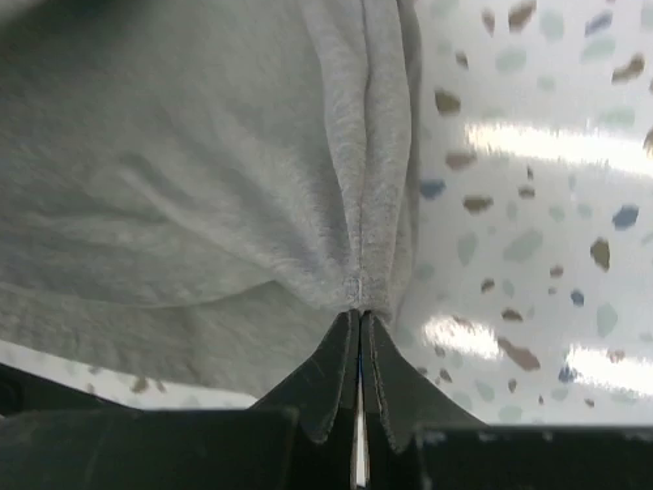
Which of the spot at pixel (301, 208) and the spot at pixel (235, 404) is at the front, depth-wise?
Answer: the spot at pixel (301, 208)
What's the z-distance of the spot at pixel (299, 144) from the camera, in centimetres?
Answer: 34.8 cm
What's the as-the-crow-flies distance from the spot at pixel (1, 79) to the spot at pixel (495, 417), in centimetres?
Answer: 44.5 cm
